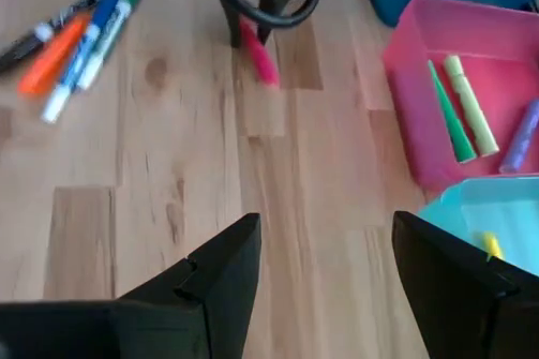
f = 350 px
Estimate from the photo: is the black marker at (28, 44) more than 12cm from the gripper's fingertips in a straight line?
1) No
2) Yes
2) Yes
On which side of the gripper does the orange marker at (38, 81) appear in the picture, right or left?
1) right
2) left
2) left
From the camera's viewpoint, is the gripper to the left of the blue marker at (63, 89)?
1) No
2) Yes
1) No
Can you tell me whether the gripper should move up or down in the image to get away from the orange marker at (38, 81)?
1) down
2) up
1) down
